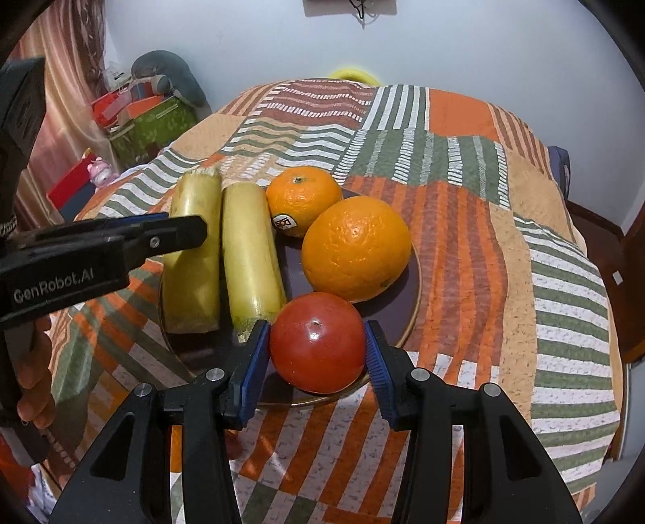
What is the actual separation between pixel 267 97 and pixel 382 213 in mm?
405

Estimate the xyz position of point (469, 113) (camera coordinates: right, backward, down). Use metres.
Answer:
(0.251, -0.290, -0.250)

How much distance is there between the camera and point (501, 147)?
0.241m

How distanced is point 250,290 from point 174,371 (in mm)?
89

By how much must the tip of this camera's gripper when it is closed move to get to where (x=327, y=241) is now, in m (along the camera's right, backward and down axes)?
(0.005, -0.001, -0.050)

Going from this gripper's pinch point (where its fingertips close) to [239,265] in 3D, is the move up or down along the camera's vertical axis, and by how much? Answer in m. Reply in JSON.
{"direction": "up", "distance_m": 0.037}

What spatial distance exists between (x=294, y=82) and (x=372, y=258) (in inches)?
19.24

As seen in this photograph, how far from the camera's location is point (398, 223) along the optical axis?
0.129 m

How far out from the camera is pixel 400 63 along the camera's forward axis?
31.07 inches

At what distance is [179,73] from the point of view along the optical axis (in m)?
0.926

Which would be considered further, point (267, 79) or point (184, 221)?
point (267, 79)

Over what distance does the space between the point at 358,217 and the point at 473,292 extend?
4.05 inches

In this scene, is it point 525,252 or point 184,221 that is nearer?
point 184,221

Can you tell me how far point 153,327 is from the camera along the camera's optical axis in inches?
6.62

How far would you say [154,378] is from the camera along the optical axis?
0.143 m

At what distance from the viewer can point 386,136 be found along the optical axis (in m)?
0.301

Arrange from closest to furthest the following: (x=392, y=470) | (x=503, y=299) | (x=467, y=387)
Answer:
(x=392, y=470), (x=467, y=387), (x=503, y=299)

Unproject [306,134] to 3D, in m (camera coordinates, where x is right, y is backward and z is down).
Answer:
(-0.013, -0.329, -0.194)

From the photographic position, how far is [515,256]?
16.4cm

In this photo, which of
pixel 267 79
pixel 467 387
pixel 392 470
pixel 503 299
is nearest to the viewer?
pixel 392 470

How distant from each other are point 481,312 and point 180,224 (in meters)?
0.191

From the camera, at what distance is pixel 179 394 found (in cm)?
6.6

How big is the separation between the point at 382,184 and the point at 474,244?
0.112 meters

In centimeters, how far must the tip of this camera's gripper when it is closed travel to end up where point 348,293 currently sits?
2.8

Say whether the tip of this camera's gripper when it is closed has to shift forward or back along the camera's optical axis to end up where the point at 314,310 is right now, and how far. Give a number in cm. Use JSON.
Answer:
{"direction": "back", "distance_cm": 2.5}

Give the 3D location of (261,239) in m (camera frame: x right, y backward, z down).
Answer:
(-0.033, -0.152, -0.017)

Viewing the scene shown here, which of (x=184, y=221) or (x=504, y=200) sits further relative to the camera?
(x=504, y=200)
